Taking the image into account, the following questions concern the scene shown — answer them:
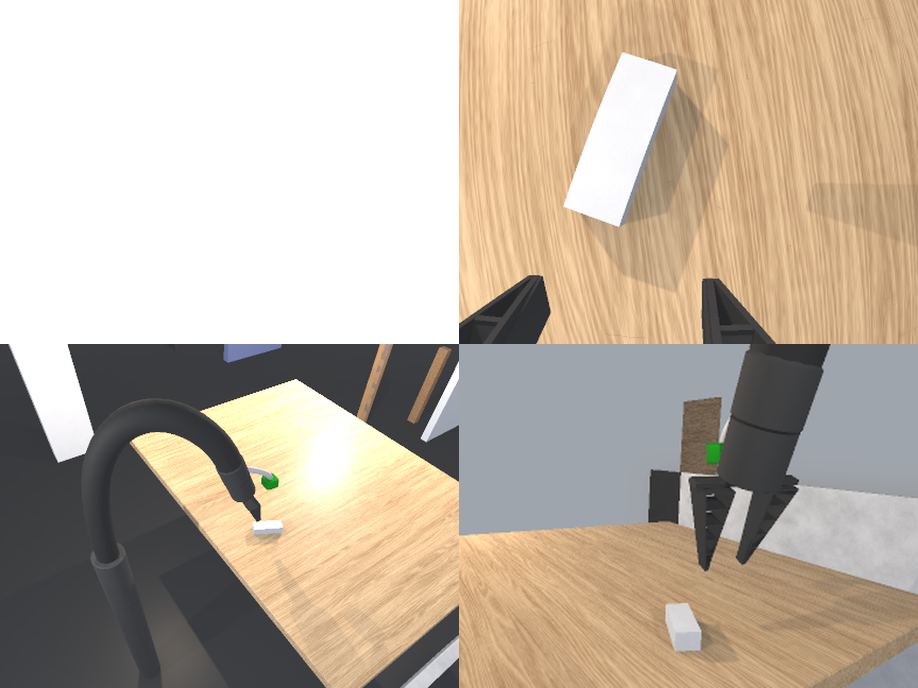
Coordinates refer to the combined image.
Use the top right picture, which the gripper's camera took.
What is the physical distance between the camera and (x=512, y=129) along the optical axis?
206 millimetres

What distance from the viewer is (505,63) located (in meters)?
0.21

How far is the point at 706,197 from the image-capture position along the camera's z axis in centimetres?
20.8

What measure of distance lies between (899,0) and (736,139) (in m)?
0.16

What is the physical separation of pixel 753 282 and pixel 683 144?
8.6 cm

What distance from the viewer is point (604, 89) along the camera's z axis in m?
0.21

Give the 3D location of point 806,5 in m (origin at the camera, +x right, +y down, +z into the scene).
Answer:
(0.073, -0.107, 0.221)

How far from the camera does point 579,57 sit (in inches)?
8.30

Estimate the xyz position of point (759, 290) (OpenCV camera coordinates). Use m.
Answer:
(0.040, 0.066, 0.206)

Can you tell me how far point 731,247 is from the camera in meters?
0.21

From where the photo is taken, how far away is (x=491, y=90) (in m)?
0.21

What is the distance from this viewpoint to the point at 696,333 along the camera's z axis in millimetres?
202

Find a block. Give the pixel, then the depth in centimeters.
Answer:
(621,139), 18.6 centimeters
